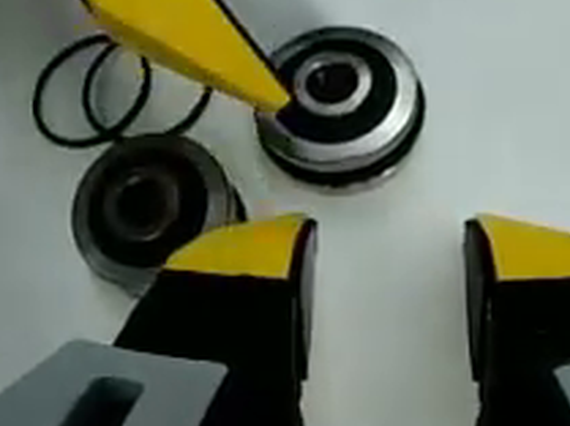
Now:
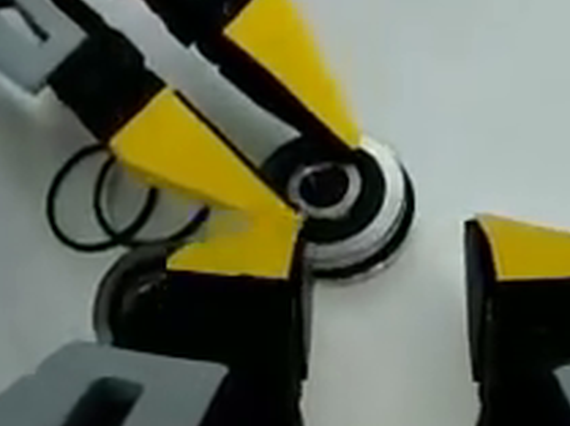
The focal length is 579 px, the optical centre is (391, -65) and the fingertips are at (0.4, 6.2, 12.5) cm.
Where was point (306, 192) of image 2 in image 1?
[313, 87]
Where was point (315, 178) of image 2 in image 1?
[323, 74]
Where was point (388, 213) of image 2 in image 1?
[398, 118]
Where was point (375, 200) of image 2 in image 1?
[384, 102]
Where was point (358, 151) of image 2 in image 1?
[374, 47]
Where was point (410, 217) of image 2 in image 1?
[419, 125]
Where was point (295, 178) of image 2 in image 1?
[303, 72]
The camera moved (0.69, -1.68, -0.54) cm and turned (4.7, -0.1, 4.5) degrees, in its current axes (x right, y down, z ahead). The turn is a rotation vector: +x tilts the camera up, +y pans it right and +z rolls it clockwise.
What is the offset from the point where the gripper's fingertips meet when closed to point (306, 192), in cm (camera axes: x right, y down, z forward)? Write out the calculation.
In image 1: (313, 87)
Lens distortion: too large to triangulate
Depth by eye ≈ 14.0 cm
Right of the camera ≈ -2.2 cm
Down from the camera ≈ 6.7 cm
Offset = (right, down, depth) − fingertips = (-2.2, 6.7, 14.0) − (0.4, 6.2, 12.5) = (-2.6, 0.5, 1.5) cm
If I closed now, would that point be between the fingertips? maybe
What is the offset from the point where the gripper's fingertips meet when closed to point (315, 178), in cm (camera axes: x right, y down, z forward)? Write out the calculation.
In image 1: (323, 74)
Lens distortion: too large to triangulate
Depth by eye ≈ 14.3 cm
Right of the camera ≈ -2.0 cm
Down from the camera ≈ 6.4 cm
Offset = (right, down, depth) − fingertips = (-2.0, 6.4, 14.3) − (0.4, 6.2, 12.5) = (-2.4, 0.2, 1.8) cm
If I closed now, would that point be between the fingertips? no
